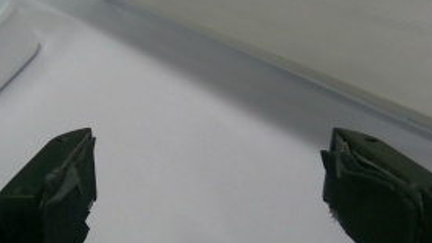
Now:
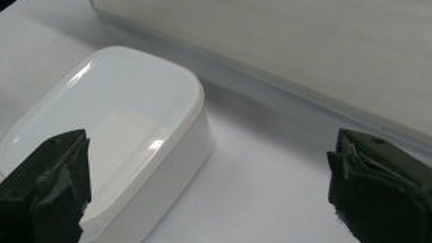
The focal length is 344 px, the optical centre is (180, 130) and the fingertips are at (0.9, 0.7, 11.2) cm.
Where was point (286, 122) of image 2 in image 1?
[296, 108]
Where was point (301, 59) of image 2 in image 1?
[318, 43]
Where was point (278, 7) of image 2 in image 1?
out of view
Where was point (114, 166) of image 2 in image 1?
[116, 152]
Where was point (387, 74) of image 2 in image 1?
[413, 62]
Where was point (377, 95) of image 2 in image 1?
[402, 84]
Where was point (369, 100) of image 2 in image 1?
[393, 88]
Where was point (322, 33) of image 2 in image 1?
[342, 16]
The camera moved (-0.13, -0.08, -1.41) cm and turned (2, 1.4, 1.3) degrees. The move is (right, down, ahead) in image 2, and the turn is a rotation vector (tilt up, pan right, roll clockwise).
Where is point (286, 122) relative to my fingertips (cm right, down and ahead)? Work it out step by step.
Match in image 1: (296, 108)
Lens distortion: small
Corrected for the turn = (296, 108) rotated by (-2, -1.4, -1.3) degrees = (286, 118)
Shift in y = 118 - 122 = -4 px, too small to triangulate
Depth by eye ≈ 25.7 cm
Right of the camera = (x - centre x) * depth / focal length = (286 - 180) * 25.7 / 344 = 7.9 cm
Down from the camera = (y - centre y) * depth / focal length = (122 - 130) * 25.7 / 344 = -0.6 cm
From the fingertips = (right, down, depth) - fingertips = (7.9, -0.6, 25.7) - (0.9, 0.7, 11.2) = (7.0, -1.3, 14.5) cm
Between the fingers? no
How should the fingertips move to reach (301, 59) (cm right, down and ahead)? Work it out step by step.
Match in image 1: (318, 43)
Lens distortion: small
Corrected for the turn = (318, 43) rotated by (-2, -1.4, -1.3) degrees = (305, 53)
Shift in y = 53 - 59 = -6 px, too small to triangulate
Depth by eye ≈ 27.0 cm
Right of the camera = (x - centre x) * depth / focal length = (301 - 180) * 27.0 / 344 = 9.5 cm
Down from the camera = (y - centre y) * depth / focal length = (59 - 130) * 27.0 / 344 = -5.6 cm
From the fingertips = (right, down, depth) - fingertips = (9.5, -5.6, 27.0) - (0.9, 0.7, 11.2) = (8.6, -6.3, 15.8) cm
Between the fingers? no
